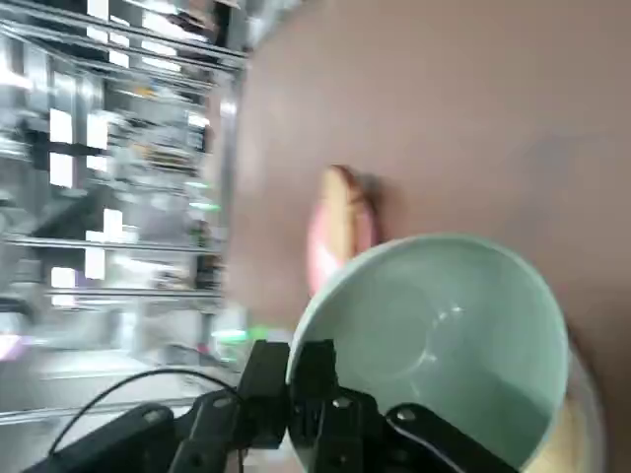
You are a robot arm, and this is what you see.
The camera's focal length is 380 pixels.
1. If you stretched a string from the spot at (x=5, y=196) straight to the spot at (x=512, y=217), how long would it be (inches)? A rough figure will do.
128
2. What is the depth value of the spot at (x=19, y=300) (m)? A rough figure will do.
1.04
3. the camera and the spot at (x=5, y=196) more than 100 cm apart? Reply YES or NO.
YES.
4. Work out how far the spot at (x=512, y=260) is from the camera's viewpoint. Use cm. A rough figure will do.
14
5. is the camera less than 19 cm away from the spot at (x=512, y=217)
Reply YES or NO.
NO.
